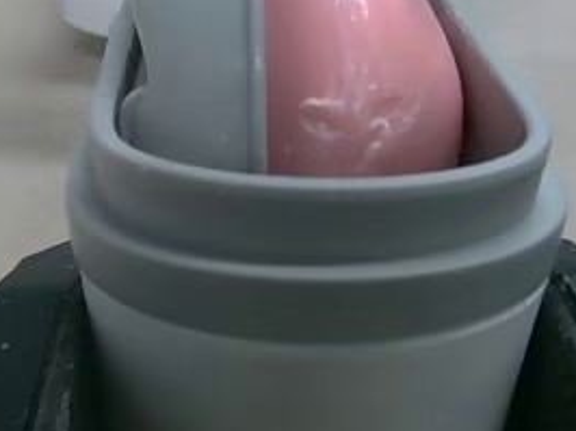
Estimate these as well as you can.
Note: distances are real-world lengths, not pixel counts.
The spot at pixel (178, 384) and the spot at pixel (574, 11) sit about 10.3 inches from each other.
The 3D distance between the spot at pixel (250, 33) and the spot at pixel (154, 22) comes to 0.3 inches.
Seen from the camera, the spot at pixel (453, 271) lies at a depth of 2.5 inches.
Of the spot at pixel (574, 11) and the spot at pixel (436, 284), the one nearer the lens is the spot at pixel (436, 284).
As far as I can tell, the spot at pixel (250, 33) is 2.8 inches from the camera.
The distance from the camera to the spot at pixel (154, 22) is 2.9 inches.
